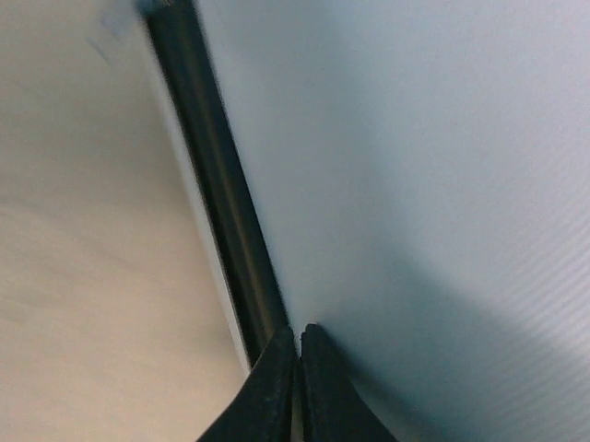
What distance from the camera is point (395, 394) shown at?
3.12 inches

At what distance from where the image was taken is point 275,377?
0.070 meters

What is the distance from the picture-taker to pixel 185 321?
19.9 cm
